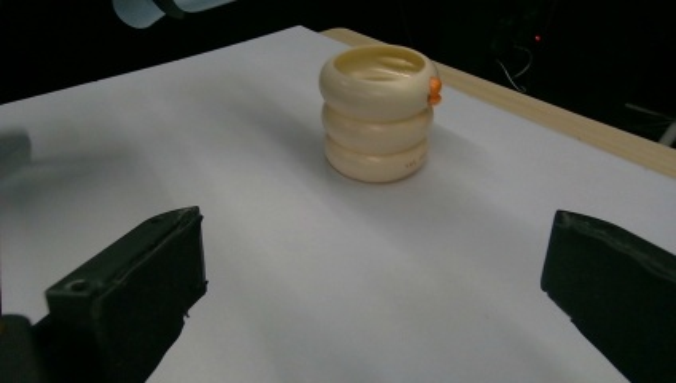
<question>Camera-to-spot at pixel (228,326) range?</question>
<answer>Looking through the camera, the spot at pixel (228,326) is about 23.0 cm away.</answer>
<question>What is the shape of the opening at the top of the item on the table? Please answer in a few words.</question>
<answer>Round.</answer>
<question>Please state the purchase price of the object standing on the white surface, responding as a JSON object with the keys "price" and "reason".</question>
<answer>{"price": null, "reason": "The purchase price cannot be determined from the photo."}</answer>
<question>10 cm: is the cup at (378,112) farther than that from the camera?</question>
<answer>yes</answer>
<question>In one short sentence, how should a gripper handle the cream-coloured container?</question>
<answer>It should close gently around the sides of the container while keeping it upright.</answer>
